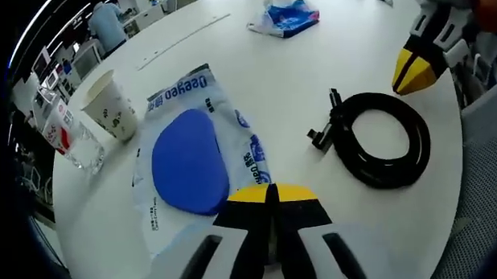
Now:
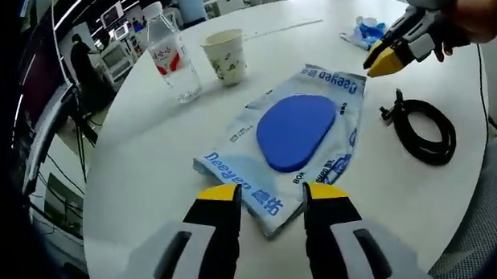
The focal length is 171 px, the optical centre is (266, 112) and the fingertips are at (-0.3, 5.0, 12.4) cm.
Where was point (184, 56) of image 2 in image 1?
[71, 126]
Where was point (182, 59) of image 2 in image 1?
[69, 131]
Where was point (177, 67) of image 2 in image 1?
[69, 143]
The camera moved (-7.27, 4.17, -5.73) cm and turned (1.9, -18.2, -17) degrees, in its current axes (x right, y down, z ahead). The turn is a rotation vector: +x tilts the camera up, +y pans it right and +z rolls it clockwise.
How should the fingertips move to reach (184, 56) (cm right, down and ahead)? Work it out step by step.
Same point in image 1: (71, 126)
Lens distortion: too large to triangulate
Depth by eye ≈ 23.2 cm
Right of the camera ≈ -12.7 cm
Down from the camera ≈ -8.6 cm
From the fingertips = (right, down, depth) − fingertips = (-12.7, -8.6, 23.2) − (-0.3, 5.0, 12.4) = (-12.4, -13.6, 10.8) cm
Is that point where the fingertips would close? no
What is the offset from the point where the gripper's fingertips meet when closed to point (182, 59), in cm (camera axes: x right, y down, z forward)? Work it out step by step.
Same point in image 1: (69, 131)
Lens distortion: too large to triangulate
Depth by eye ≈ 22.8 cm
Right of the camera ≈ -12.9 cm
Down from the camera ≈ -8.1 cm
From the fingertips = (right, down, depth) − fingertips = (-12.9, -8.1, 22.8) − (-0.3, 5.0, 12.4) = (-12.6, -13.1, 10.4) cm
Is that point where the fingertips would close? no
